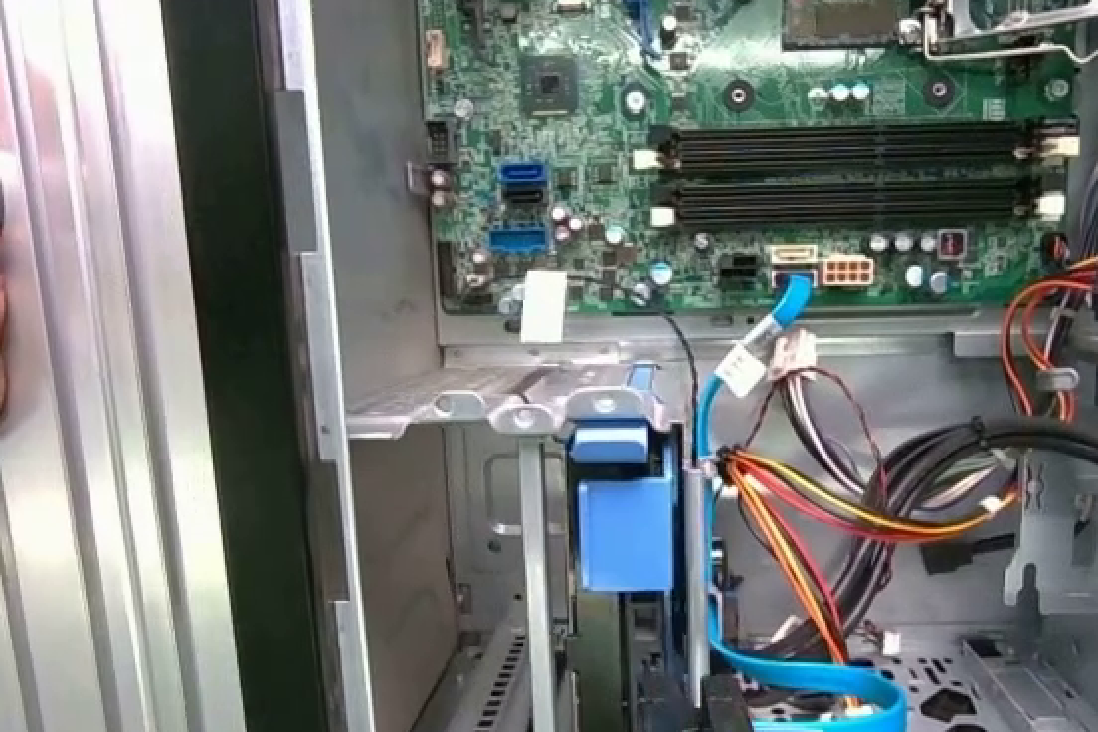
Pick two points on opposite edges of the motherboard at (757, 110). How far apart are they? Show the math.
Physical size ≈ 24.7 cm
Edges: (425, 117), (1073, 105)
Size in pixels = √((1073 - 425)² + (117 - 105)²) = 648 px
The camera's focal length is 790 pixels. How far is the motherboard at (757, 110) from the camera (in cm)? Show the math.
Distance = focal length × physical size / size in pixels = 790 × 24.7 / 648 = 30.1 cm
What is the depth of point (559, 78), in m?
0.300
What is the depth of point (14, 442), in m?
0.352
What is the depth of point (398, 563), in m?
0.271
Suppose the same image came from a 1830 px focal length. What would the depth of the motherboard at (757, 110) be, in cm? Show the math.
Distance = focal length × physical size / size in pixels = 1830 × 24.7 / 648 = 69.8 cm
